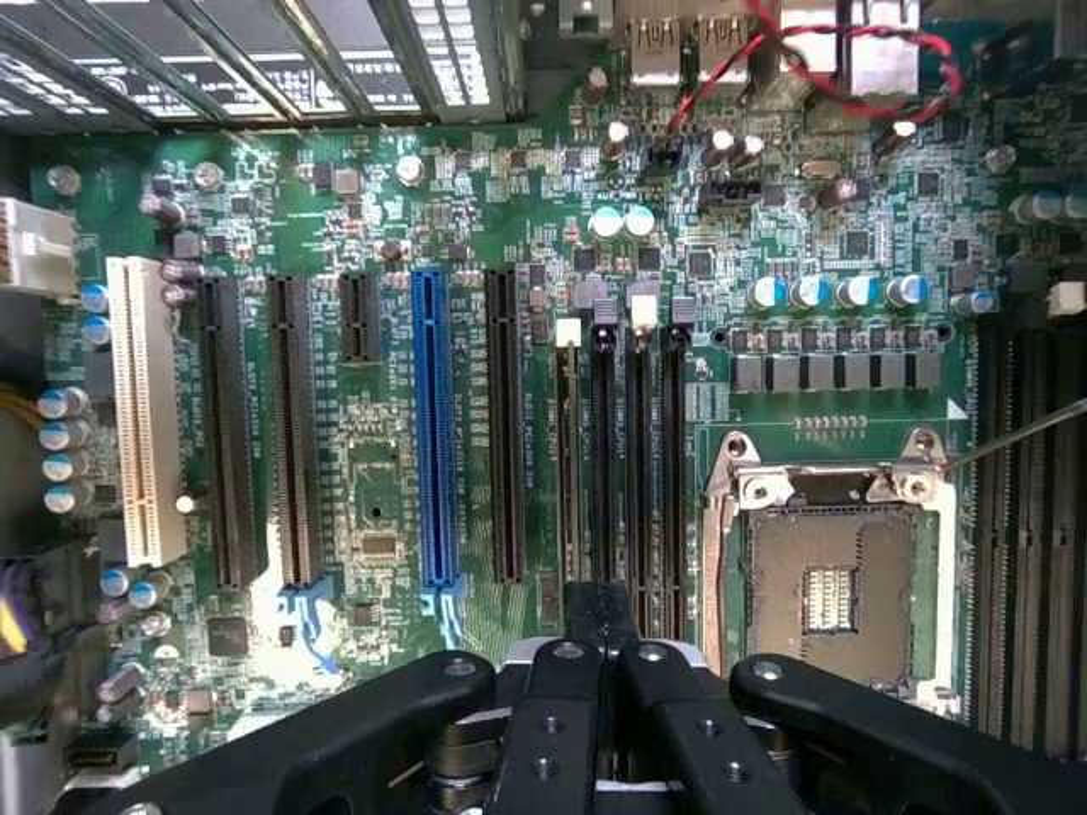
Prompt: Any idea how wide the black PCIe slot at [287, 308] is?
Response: about 1.2 cm

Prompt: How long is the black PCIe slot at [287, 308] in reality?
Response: about 9.0 cm

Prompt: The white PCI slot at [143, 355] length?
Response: about 8.5 cm

